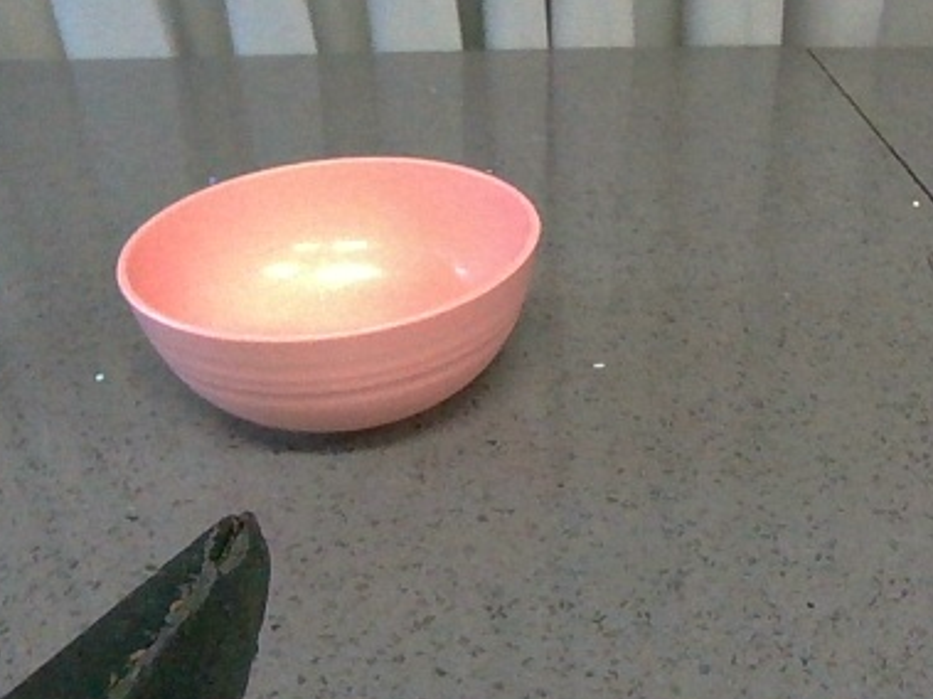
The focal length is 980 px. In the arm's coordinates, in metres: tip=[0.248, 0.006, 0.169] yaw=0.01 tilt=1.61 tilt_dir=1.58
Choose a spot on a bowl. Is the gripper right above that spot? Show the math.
Bowl: pixel (326, 291)
Spot straight below the gripper: below the picture
Error right in the picture ≈ -0.102 m
Error up in the picture ≈ 0.268 m
Picture right, in the arm's axes = (cos(yaw), sin(yaw)) = (cos(0.01), sin(0.01)) = (1.000, 0.010)
Picture up, in the arm's axes = (-sin(yaw), cos(yaw)) = (-0.010, 1.000)
Move = error right × picture right + error up × picture up = -0.102 × (1.000, 0.010) + 0.268 × (-0.010, 1.000) = (-0.105, 0.267) m
New position = tip + move = (0.248, 0.006) + (-0.105, 0.267) = (0.143, 0.273) m
Length of the move = √((-0.105)² + 0.267²) = 0.287 m
Lined up (within 0.02 m)? 0.287 ≥ 0.02, so no
